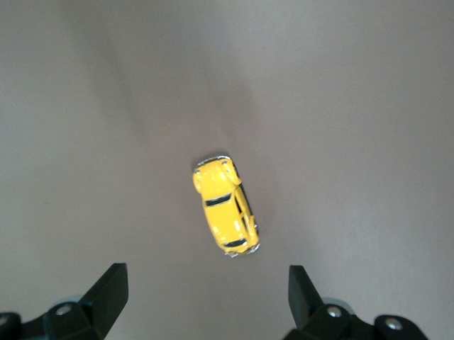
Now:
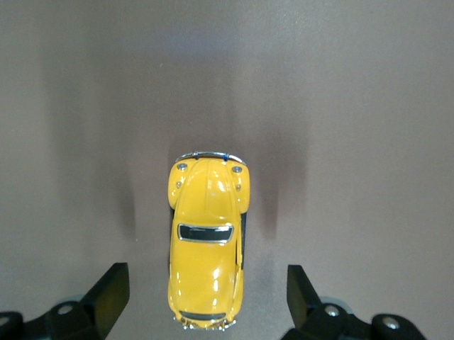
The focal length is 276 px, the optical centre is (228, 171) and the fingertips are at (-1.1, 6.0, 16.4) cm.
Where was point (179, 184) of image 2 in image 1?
[199, 181]
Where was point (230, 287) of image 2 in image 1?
[243, 225]
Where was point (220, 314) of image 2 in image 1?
[244, 238]
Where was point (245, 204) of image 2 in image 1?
[235, 179]
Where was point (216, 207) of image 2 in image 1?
[219, 186]
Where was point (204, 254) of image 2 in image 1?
[222, 210]
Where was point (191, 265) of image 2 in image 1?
[218, 218]
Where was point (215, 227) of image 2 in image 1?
[222, 195]
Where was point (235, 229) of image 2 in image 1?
[233, 193]
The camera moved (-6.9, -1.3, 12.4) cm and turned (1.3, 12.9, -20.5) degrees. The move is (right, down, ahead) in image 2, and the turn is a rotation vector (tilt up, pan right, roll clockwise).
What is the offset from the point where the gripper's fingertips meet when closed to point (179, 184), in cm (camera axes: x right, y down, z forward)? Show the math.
Match in image 1: (199, 181)
Lens distortion: small
Corrected for the turn = (199, 181) rotated by (-1.3, -12.9, 20.5) degrees = (132, 165)
Parallax in x = 132 − 179 = -47 px
Pixels from centre = 132 − 228 = -96 px
Depth = (focal length × move right − pixels from centre × move ahead) / parallax = (276 × (-6.9) − (-96) × 12.4) / (-47) = (-1904.4 − (-1190.4)) / (-47) = -714 / (-47) = 15.2 cm
Right of the camera = (x − centre x) × depth / focal length = (179 − 228) × 15.2 / 276 = -2.7 cm
Down from the camera = (y − centre y) × depth / focal length = (184 − 171) × 15.2 / 276 = 0.7 cm
Offset = (right, down, depth) − fingertips = (-2.7, 0.7, 15.2) − (-1.1, 6.0, 16.4) = (-1.6, -5.3, -1.2) cm
If I closed now, would that point be between the fingertips? no
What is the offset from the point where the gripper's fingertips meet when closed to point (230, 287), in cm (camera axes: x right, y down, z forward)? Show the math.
Match in image 1: (243, 225)
Lens distortion: small
Corrected for the turn = (243, 225) rotated by (-1.3, -12.9, 20.5) degrees = (160, 223)
Parallax in x = 160 − 230 = -70 px
Pixels from centre = 160 − 228 = -68 px
Depth = (focal length × move right − pixels from centre × move ahead) / parallax = (276 × (-6.9) − (-68) × 12.4) / (-70) = (-1904.4 − (-843.2)) / (-70) = -1061.2 / (-70) = 15.2 cm
Right of the camera = (x − centre x) × depth / focal length = (230 − 228) × 15.2 / 276 = 0.1 cm
Down from the camera = (y − centre y) × depth / focal length = (287 − 171) × 15.2 / 276 = 6.4 cm
Offset = (right, down, depth) − fingertips = (0.1, 6.4, 15.2) − (-1.1, 6.0, 16.4) = (1.2, 0.4, -1.2) cm
If I closed now, would that point be between the fingertips? yes
